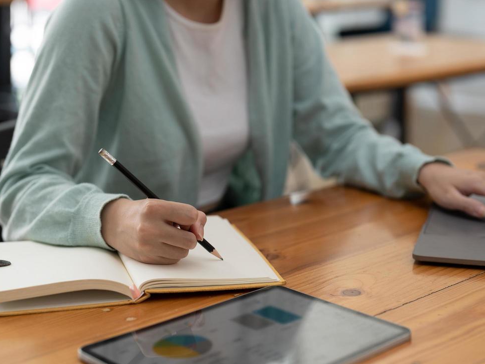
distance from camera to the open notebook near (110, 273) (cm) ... 108.6
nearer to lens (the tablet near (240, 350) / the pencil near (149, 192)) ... tablet
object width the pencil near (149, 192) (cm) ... 0.6
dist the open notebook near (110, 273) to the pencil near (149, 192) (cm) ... 9.6
